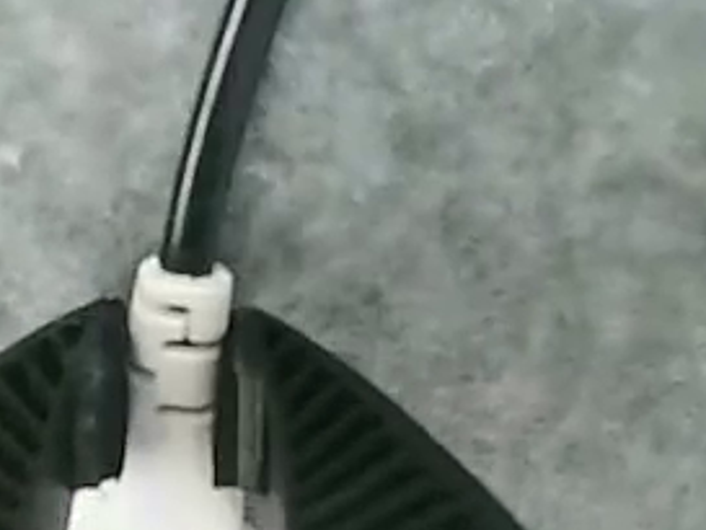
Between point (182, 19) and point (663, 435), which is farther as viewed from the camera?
point (663, 435)

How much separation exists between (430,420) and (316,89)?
0.042m

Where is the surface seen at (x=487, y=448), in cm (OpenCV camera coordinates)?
(1.5, 2.0, 13.4)

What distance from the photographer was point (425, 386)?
13.0 cm

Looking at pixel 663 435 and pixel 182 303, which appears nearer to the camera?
pixel 182 303

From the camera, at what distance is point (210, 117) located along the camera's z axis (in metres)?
0.108

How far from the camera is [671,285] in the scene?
12.5 centimetres

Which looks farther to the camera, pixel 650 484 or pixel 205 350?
pixel 650 484

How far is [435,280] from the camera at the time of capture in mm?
123

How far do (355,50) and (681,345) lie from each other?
49 millimetres

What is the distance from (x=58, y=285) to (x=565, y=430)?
58mm

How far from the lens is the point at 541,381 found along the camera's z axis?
130mm

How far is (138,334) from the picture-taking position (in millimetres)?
116

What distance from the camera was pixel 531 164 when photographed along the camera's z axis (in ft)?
0.383

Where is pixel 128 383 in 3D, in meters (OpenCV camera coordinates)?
(-0.023, 0.012, 0.117)

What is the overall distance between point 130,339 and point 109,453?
12 mm

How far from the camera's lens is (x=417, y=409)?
0.430ft

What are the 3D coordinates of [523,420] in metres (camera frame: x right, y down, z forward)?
(0.019, 0.017, 0.133)

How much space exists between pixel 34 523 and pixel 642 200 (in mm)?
66

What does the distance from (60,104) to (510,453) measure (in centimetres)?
6.3

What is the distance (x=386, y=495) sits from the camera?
10.0 cm
